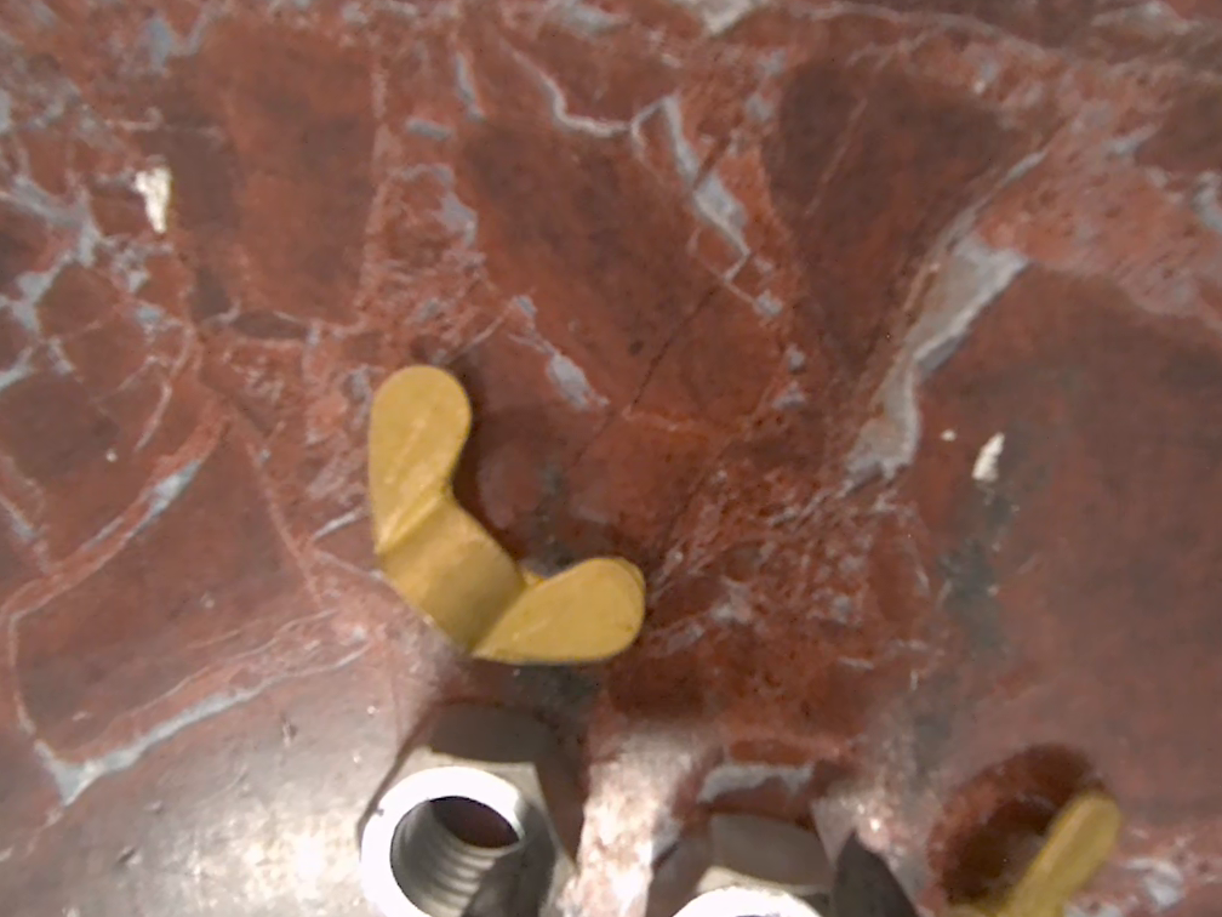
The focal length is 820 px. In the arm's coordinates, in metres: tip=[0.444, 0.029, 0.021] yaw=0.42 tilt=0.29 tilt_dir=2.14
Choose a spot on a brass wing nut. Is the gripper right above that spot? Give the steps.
Brass wing nut: pixel (518, 618)
Spot straight below the gripper: (673, 806)
Offset right in the picture ≈ -0.018 m
Offset up in the picture ≈ 0.028 m
Picture right, in the arm's axes = (cos(yaw), sin(yaw)) = (cos(0.42), sin(0.42)) = (0.913, 0.408)
Picture up, in the arm's axes = (-sin(yaw), cos(yaw)) = (-0.408, 0.913)
Move = offset right · picture right + offset up · picture up = -0.018 · (0.913, 0.408) + 0.028 · (-0.408, 0.913) = (-0.028, 0.018) m
New position = tip + move = (0.444, 0.029) + (-0.028, 0.018) = (0.416, 0.047) m
Length of the move = √((-0.028)² + 0.018²) = 0.033 m
Lined up (within 0.02 m)? 0.033 ≥ 0.02, so no
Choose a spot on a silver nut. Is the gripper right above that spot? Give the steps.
Silver nut: pixel (478, 790)
Spot straight below the gripper: (673, 806)
Offset right in the picture ≈ -0.023 m
Offset up in the picture ≈ 0.009 m
Picture right, in the arm's axes = (cos(yaw), sin(yaw)) = (cos(0.42), sin(0.42)) = (0.913, 0.408)
Picture up, in the arm's axes = (-sin(yaw), cos(yaw)) = (-0.408, 0.913)
Move = offset right · picture right + offset up · picture up = -0.023 · (0.913, 0.408) + 0.009 · (-0.408, 0.913) = (-0.025, -0.001) m
New position = tip + move = (0.444, 0.029) + (-0.025, -0.001) = (0.419, 0.028) m
Length of the move = √((-0.025)² + (-0.001)²) = 0.025 m
Lined up (within 0.02 m)? 0.025 ≥ 0.02, so no
